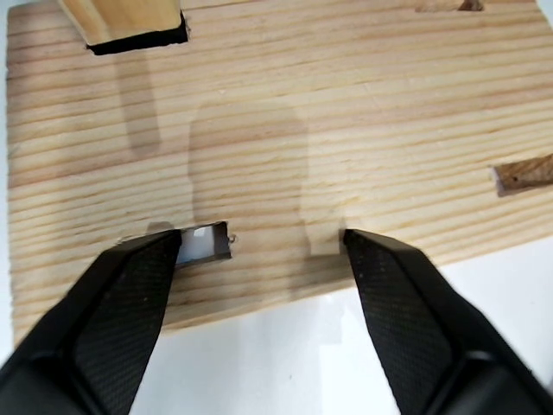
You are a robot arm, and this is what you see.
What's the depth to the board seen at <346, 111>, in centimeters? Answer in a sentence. The board seen at <346, 111> sits about 11.7 cm away.
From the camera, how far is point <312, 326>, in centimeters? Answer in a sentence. The camera is 10.9 cm from point <312, 326>.
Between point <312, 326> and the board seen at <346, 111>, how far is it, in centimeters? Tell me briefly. Approximately 9.4 cm.
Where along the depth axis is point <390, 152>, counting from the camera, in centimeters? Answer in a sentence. It's about 11.5 cm away.
